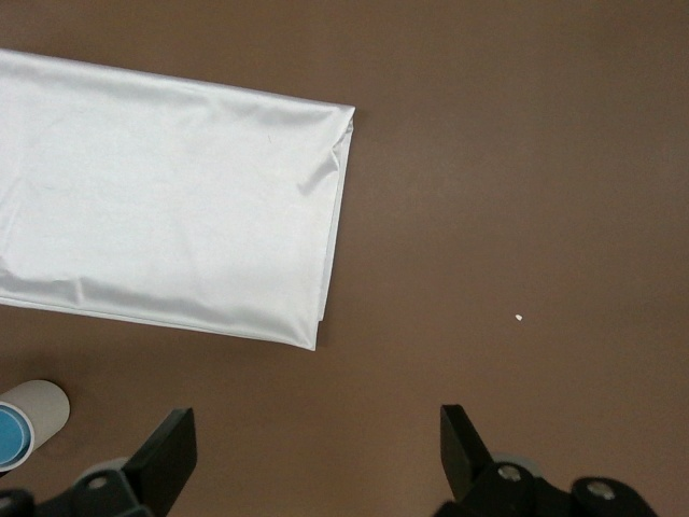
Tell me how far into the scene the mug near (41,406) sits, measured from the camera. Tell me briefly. Looking through the camera, the mug near (41,406) is about 564 millimetres away.
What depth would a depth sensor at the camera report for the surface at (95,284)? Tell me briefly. The range from the camera to the surface at (95,284) is 595 millimetres.
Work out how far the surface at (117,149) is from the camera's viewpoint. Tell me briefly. Along the camera's viewing axis, the surface at (117,149) is 583 millimetres out.
